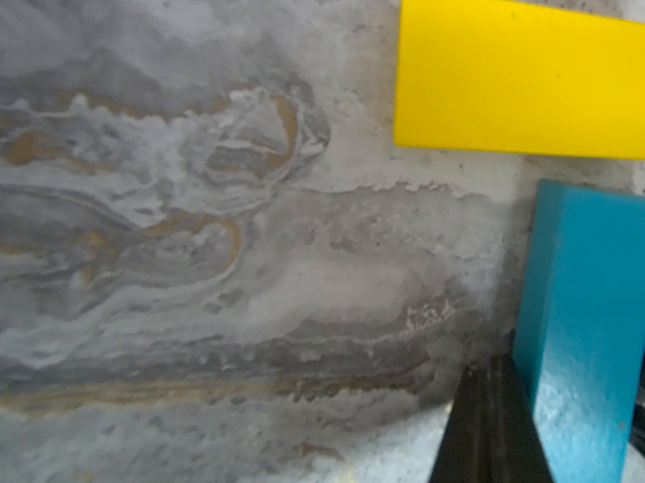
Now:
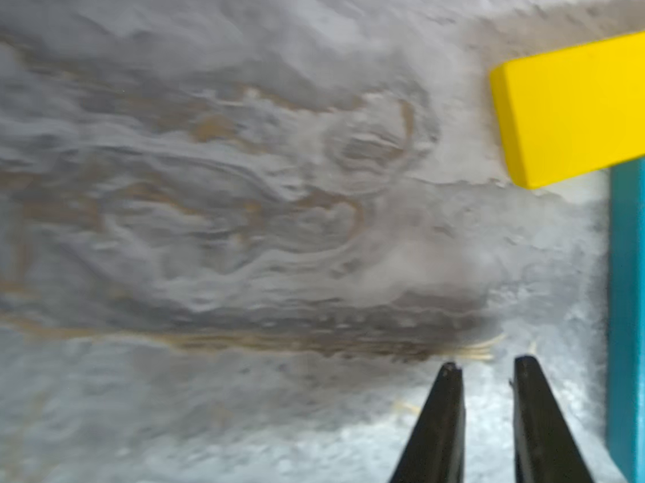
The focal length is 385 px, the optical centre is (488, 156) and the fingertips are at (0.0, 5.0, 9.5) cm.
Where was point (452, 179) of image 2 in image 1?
[350, 186]
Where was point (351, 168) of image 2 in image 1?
[219, 182]
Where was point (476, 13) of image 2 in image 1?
out of view
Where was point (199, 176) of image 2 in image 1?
[20, 206]
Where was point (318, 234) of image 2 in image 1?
[186, 263]
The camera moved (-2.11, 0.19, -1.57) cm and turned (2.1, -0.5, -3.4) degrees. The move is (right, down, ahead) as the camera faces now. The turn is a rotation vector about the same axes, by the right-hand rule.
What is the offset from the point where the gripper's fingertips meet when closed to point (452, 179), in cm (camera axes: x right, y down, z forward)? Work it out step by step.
Same point in image 1: (350, 186)
Lens distortion: small
Corrected for the turn = (350, 186) rotated by (-2.1, 0.5, 3.4) degrees = (351, 192)
Parallax in x = 351 − 452 = -101 px
Pixels from centre = 351 − 488 = -137 px
Depth = (focal length × move right − pixels from centre × move ahead) ÷ parallax = (385 × (-2.11) − (-137) × (-1.57)) ÷ (-101) = (-812.35 − 215.09) ÷ (-101) = -1027.44 ÷ (-101) = 10.2 cm
Right of the camera = (x − centre x) × depth ÷ focal length = (452 − 488) × 10.2 ÷ 385 = -1.0 cm
Down from the camera = (y − centre y) × depth ÷ focal length = (179 − 156) × 10.2 ÷ 385 = 0.6 cm
Offset = (right, down, depth) − fingertips = (-1.0, 0.6, 10.2) − (0.0, 5.0, 9.5) = (-1.0, -4.4, 0.7) cm
Between the fingers? no
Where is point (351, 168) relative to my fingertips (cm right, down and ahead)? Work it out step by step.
Same point in image 1: (219, 182)
Lens distortion: small
Corrected for the turn = (219, 182) rotated by (-2.1, 0.5, 3.4) degrees = (222, 180)
Parallax in x = 222 − 351 = -129 px
Pixels from centre = 222 − 488 = -266 px
Depth = (focal length × move right − pixels from centre × move ahead) ÷ parallax = (385 × (-2.11) − (-266) × (-1.57)) ÷ (-129) = (-812.35 − 417.62) ÷ (-129) = -1229.97 ÷ (-129) = 9.5 cm
Right of the camera = (x − centre x) × depth ÷ focal length = (351 − 488) × 9.5 ÷ 385 = -3.4 cm
Down from the camera = (y − centre y) × depth ÷ focal length = (168 − 156) × 9.5 ÷ 385 = 0.3 cm
Offset = (right, down, depth) − fingertips = (-3.4, 0.3, 9.5) − (0.0, 5.0, 9.5) = (-3.4, -4.7, 0.0) cm
Between the fingers? no
